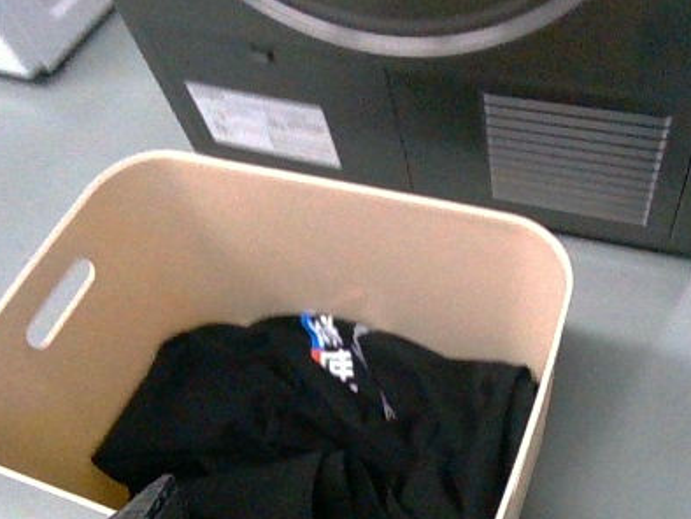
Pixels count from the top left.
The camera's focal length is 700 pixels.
depth of the surface at (95,332) = 55.6 centimetres
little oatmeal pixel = Not in view
hamper position in the image = (242,246)
